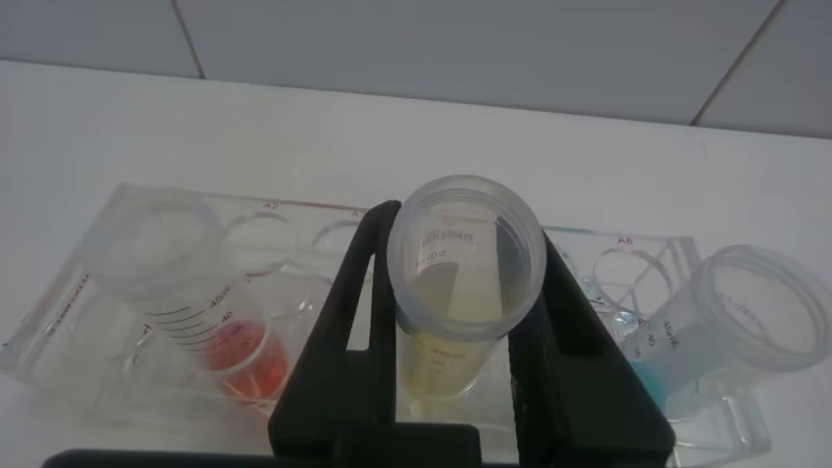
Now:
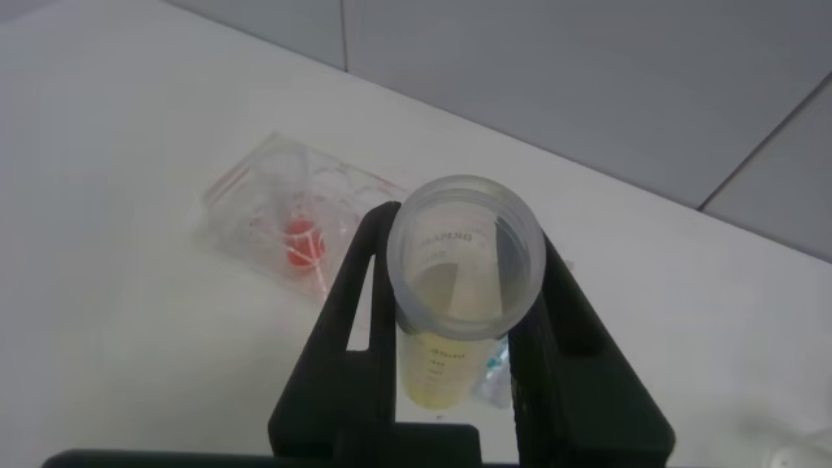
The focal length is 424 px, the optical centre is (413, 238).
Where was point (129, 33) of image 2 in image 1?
out of view
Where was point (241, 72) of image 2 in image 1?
[39, 117]
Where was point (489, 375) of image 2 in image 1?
hidden
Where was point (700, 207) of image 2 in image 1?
[692, 121]
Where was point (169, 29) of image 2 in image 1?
out of view
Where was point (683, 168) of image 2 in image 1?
[674, 81]
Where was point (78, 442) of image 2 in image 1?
out of view
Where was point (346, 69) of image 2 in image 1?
[201, 76]
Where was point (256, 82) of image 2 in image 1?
[71, 125]
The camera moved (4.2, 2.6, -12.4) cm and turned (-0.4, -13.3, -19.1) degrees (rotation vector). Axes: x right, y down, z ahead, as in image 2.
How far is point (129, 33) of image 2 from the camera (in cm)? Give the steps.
Match in image 1: out of view, so can't triangulate
Estimated depth ≈ 54.2 cm
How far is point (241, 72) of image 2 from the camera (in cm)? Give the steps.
Match in image 1: (39, 117)
Lens distortion: small
Corrected for the turn = (39, 117) rotated by (0.4, 13.3, 19.1) degrees = (233, 46)
Shift in y = 46 - 72 = -26 px
Pixels from centre = 46 - 238 = -192 px
Depth = (focal length * move down - pixels from centre * move ahead) / shift = (424 * 2.6 - (-192) * (-12.4)) / (-26) = (1102.4 - 2380.8) / (-26) = -1278.4 / (-26) = 49.2 cm
